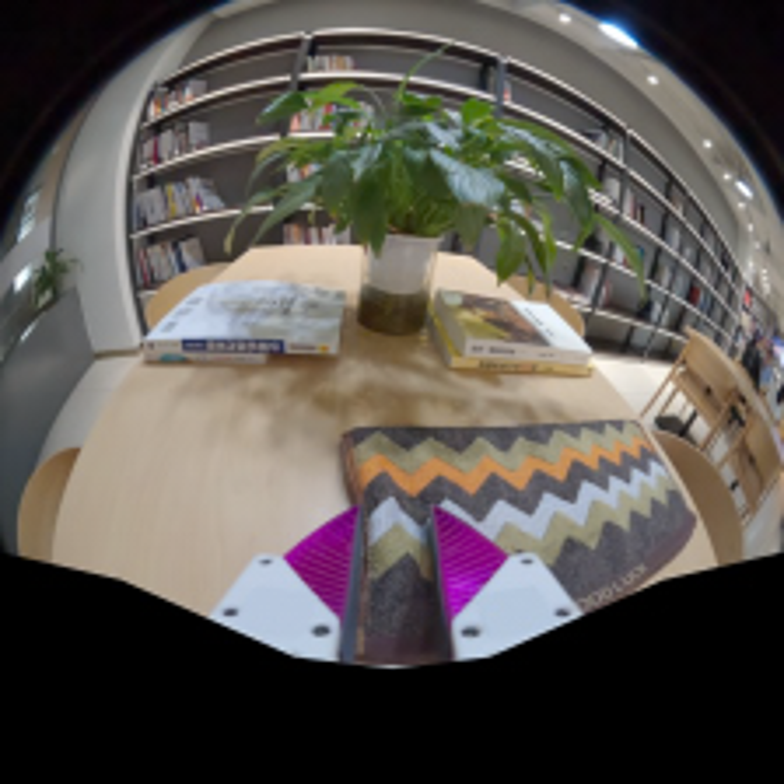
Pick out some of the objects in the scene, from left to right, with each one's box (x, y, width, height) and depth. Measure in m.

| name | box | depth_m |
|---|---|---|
| wooden chair | [144, 262, 84, 67] | 0.560 |
| book | [144, 280, 202, 80] | 0.329 |
| book | [427, 312, 165, 66] | 0.382 |
| book | [434, 290, 158, 74] | 0.358 |
| wooden chair | [508, 276, 76, 60] | 0.728 |

